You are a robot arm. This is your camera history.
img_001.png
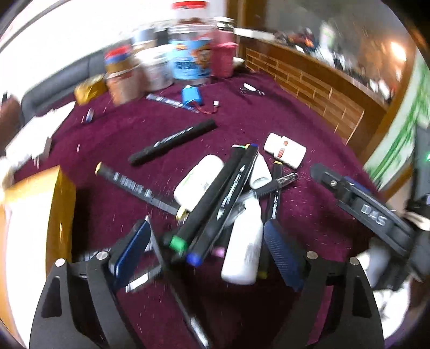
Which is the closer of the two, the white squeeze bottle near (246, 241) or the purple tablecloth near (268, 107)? Of the two, the white squeeze bottle near (246, 241) and the purple tablecloth near (268, 107), the one nearest the camera is the white squeeze bottle.
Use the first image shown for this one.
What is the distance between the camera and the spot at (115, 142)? Seen from the camera, the spot at (115, 142) lies at a depth of 241 mm.
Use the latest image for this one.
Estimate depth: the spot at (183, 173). From the lens, the spot at (183, 173) is about 205 mm away.
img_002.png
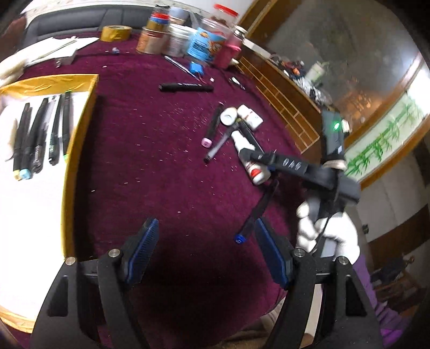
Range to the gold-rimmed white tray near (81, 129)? The camera is separated from the gold-rimmed white tray near (81, 129) by 138 mm.
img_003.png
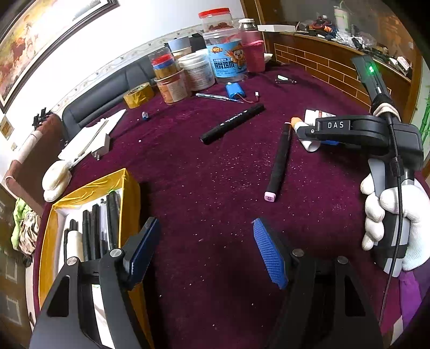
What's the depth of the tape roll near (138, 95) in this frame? From the lens, the tape roll near (138, 95) is about 466 mm away.
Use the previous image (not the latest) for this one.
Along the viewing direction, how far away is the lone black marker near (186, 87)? The depth at the lone black marker near (186, 87) is 309 mm.
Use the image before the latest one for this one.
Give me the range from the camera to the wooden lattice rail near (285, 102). The estimated depth of the wooden lattice rail near (285, 102) from the camera is 897 mm.
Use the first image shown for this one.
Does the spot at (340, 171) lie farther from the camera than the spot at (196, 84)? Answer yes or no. No.
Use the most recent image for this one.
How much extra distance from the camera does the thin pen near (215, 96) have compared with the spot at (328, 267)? How much farther the thin pen near (215, 96) is than the spot at (328, 267) from the camera: 297 mm.
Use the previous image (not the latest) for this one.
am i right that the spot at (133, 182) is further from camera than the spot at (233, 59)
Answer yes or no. No.
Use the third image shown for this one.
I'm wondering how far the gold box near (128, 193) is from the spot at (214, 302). The Euclidean distance from the spot at (214, 302) to the gold box near (128, 193) measures 168 mm.
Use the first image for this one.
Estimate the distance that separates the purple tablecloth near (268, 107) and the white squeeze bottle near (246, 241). distance from the purple tablecloth near (268, 107) to the white squeeze bottle near (246, 241) is roughly 284 mm
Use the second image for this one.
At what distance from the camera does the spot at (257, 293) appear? From the lens, the spot at (257, 293) is about 161 mm away.
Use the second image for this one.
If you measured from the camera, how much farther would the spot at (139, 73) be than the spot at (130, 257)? With the spot at (130, 257) set to zero depth, the spot at (139, 73) sits at 218 mm.
